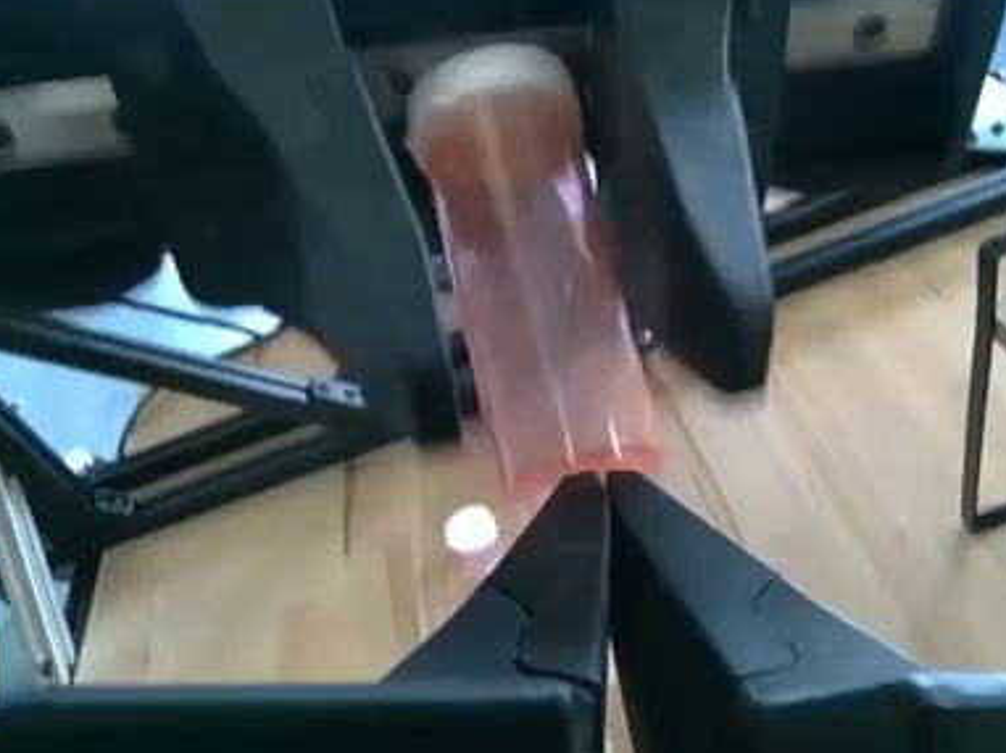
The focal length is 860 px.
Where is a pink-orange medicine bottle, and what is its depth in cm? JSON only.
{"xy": [496, 138], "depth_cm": 12.1}
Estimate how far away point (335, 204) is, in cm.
10.0
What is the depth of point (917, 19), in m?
0.144
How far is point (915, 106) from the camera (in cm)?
15.2
